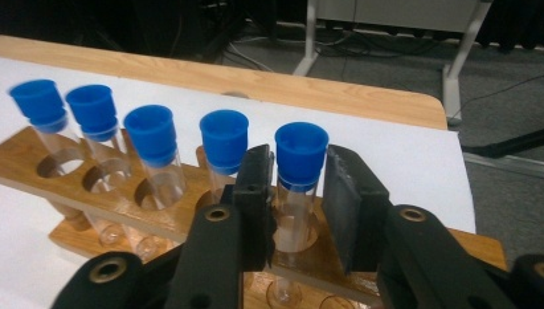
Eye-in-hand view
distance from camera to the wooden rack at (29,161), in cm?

14.4 centimetres

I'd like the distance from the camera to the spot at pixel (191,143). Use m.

0.277 metres

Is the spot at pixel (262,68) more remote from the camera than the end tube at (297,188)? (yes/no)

yes

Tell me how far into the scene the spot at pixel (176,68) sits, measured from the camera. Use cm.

43.0 centimetres

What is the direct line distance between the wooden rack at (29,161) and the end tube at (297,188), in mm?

144 millimetres

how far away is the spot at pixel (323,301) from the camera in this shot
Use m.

0.158 metres

